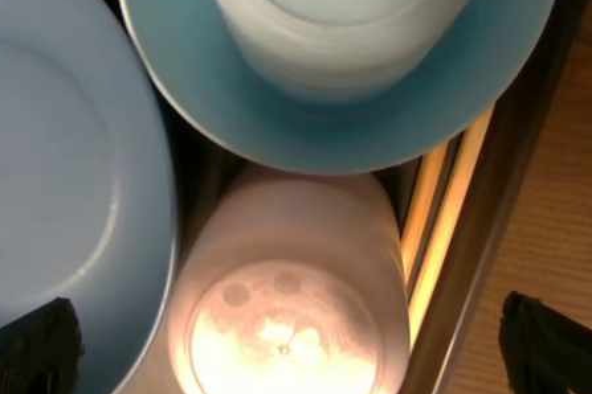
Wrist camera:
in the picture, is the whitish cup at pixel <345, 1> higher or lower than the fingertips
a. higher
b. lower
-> a.
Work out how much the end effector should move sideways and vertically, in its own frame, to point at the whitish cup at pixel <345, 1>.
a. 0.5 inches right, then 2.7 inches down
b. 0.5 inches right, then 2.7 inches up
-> b.
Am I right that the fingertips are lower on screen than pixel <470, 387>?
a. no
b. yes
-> a.
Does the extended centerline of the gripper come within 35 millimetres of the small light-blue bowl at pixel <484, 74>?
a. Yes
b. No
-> b.
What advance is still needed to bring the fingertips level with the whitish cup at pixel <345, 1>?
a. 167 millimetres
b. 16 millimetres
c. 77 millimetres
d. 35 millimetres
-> b.
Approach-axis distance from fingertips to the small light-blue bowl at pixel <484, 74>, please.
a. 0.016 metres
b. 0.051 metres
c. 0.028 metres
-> b.
